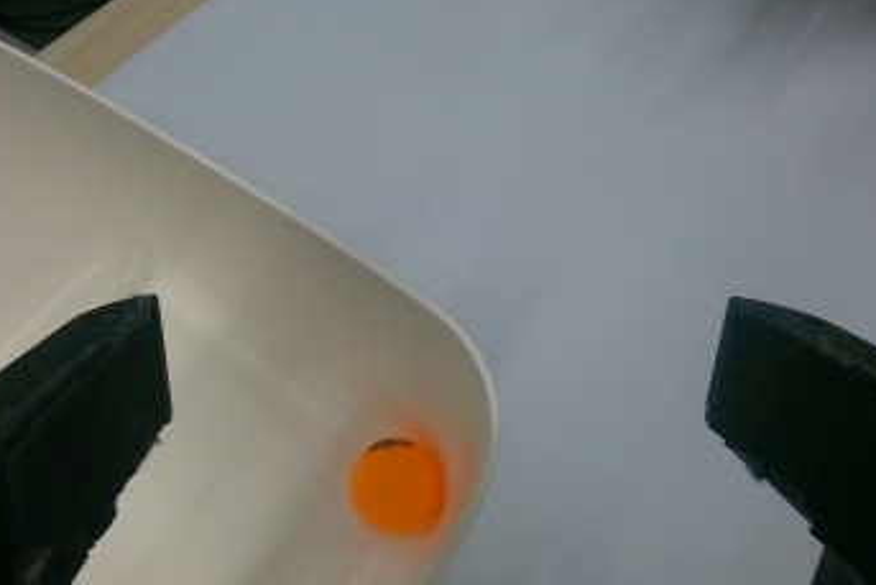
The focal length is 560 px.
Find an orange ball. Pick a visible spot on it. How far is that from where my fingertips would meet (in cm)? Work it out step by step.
Where the fingertips would meet: pixel (435, 315), depth ~ 11.4 cm
Orange ball: pixel (397, 476), depth ~ 24.4 cm
Ahead = object depth - fingertip depth = 24.4 - 11.4 = 13.0 cm
Right of the fingertips ~ -0.6 cm
Down from the fingertips ~ 8.0 cm
Straight-line distance = sqrt(ahead**2 + right**2 + down**2) = sqrt(13.0**2 + (-0.6)**2 + 8.0**2) = 15.3 cm
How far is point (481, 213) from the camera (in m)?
0.336
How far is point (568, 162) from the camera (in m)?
0.350
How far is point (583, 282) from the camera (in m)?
0.311
